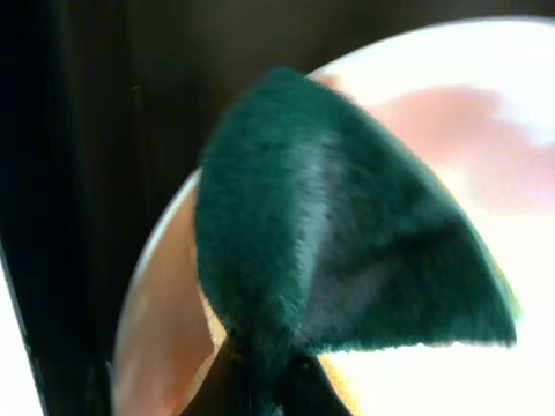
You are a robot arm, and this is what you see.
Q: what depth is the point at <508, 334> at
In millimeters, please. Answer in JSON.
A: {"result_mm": 131}
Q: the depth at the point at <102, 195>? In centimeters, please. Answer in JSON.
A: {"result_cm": 9.9}
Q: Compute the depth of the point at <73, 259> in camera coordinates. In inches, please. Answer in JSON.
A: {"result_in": 4.0}
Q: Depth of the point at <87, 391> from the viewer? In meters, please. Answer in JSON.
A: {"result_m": 0.111}
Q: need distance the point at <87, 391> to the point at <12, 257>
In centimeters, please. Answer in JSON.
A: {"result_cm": 4.6}
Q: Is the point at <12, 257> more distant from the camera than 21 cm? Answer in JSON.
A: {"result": false}
